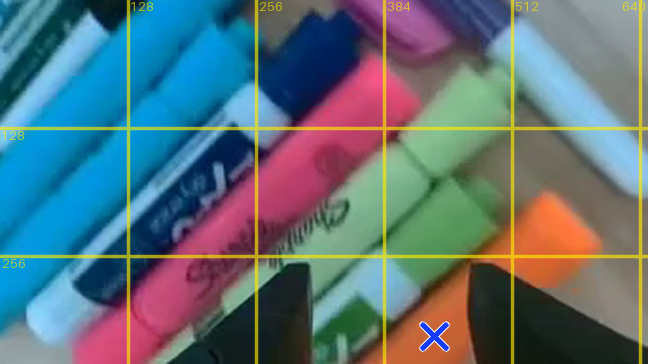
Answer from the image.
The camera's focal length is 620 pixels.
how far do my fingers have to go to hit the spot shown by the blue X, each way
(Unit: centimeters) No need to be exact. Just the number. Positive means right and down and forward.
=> (1, 3, 3)
